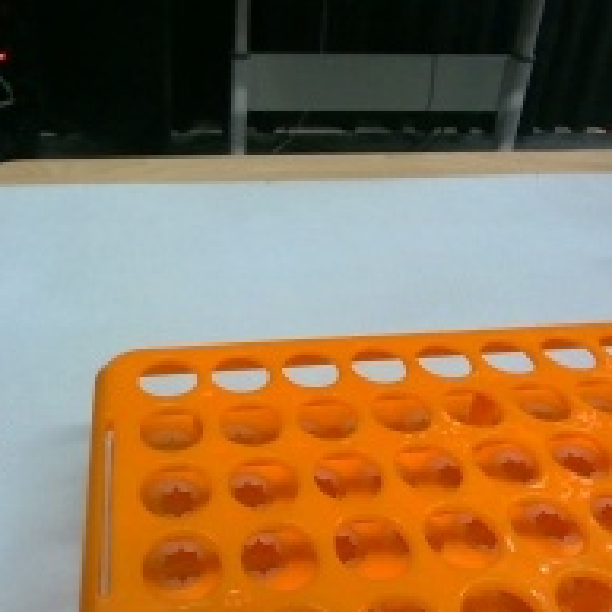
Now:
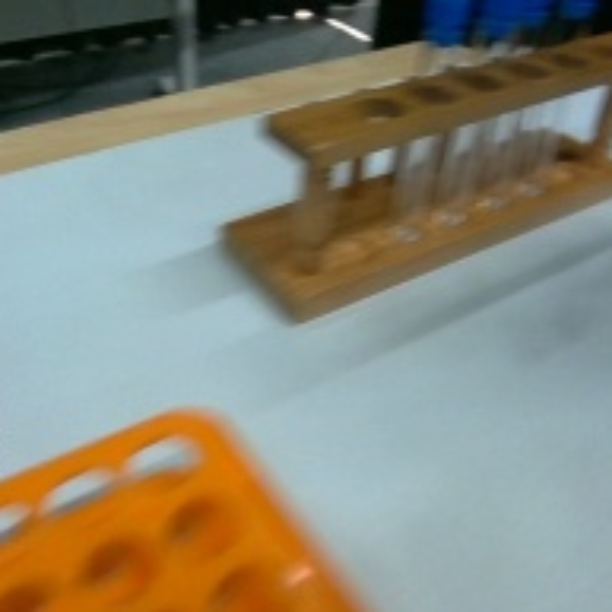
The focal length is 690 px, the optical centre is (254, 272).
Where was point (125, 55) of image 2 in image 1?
[436, 141]
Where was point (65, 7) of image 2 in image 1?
[404, 89]
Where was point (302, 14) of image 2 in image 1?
out of view
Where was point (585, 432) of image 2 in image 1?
out of view
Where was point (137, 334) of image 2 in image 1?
out of view
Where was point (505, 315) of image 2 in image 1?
out of view
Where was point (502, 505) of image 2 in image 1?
out of view
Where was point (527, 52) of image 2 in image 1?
out of view
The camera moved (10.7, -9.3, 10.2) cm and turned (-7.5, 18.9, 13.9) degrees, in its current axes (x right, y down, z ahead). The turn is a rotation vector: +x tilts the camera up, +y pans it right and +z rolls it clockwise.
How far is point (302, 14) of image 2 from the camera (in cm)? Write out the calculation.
In image 1: out of view, so can't triangulate
Depth by eye: about 260.3 cm
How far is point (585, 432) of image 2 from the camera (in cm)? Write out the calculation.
In image 1: out of view, so can't triangulate
Depth by eye: about 25.9 cm
